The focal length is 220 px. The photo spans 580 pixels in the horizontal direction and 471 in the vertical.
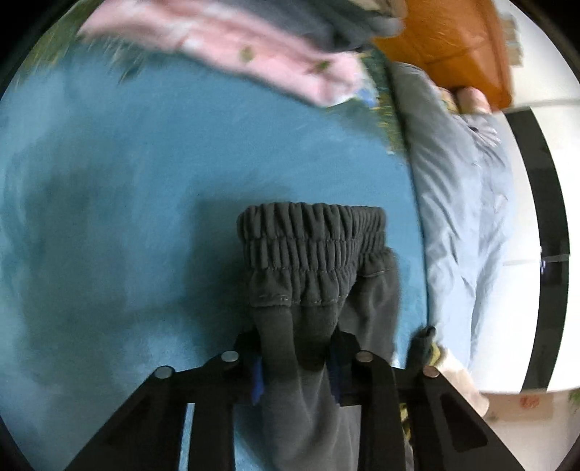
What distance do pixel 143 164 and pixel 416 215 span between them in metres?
0.43

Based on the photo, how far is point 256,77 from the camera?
164 mm

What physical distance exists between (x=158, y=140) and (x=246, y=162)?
71 mm

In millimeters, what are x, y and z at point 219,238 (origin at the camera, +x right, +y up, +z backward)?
(-49, 10, -143)

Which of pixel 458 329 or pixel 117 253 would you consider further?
pixel 458 329

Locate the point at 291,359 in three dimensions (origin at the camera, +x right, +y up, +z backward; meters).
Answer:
(-0.001, -0.048, -0.093)

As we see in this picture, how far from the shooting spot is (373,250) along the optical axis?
13.7 cm

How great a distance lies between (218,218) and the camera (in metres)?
0.14

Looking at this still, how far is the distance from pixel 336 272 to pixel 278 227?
3.5 centimetres

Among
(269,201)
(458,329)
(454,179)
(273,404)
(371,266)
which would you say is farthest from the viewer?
(458,329)

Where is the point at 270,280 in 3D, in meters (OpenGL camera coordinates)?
(-0.010, -0.012, -0.098)

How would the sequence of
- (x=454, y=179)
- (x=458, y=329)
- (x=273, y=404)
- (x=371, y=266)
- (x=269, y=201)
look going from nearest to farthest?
1. (x=273, y=404)
2. (x=371, y=266)
3. (x=269, y=201)
4. (x=454, y=179)
5. (x=458, y=329)

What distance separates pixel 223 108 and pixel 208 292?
0.14m

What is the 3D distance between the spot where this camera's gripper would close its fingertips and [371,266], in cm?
5.7

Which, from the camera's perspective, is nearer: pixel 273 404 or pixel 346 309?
pixel 273 404

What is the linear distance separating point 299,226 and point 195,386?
0.08 metres

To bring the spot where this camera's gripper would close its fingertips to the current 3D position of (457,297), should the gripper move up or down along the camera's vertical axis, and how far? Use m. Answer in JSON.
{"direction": "down", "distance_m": 0.066}

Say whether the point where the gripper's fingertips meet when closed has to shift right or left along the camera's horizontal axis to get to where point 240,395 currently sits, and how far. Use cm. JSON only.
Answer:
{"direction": "left", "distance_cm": 1.9}

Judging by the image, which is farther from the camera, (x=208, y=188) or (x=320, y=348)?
(x=208, y=188)

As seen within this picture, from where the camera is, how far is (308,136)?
208 mm

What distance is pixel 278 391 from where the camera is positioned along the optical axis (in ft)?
0.30

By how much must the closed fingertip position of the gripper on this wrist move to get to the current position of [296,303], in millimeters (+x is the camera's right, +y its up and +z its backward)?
(2, 12, 30)

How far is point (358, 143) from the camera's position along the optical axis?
0.27m

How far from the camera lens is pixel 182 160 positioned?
0.13 m

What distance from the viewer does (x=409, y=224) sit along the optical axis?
1.139ft

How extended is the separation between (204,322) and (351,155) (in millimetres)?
248

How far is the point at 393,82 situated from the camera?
422 mm
